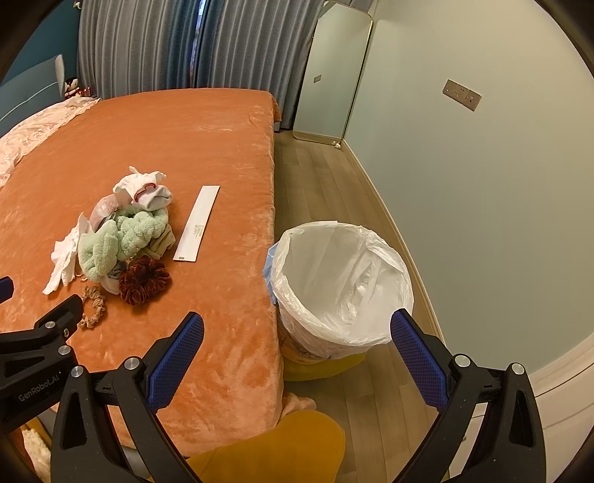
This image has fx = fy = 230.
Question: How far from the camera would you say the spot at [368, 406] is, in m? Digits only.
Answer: 0.688

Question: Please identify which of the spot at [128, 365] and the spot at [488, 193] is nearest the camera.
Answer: spot at [128, 365]

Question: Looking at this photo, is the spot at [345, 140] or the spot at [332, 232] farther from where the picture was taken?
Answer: spot at [345, 140]

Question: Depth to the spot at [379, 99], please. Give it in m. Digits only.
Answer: 1.392

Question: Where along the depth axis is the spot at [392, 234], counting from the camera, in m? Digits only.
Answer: 1.287

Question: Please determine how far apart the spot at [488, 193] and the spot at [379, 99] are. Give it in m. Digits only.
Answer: 1.171

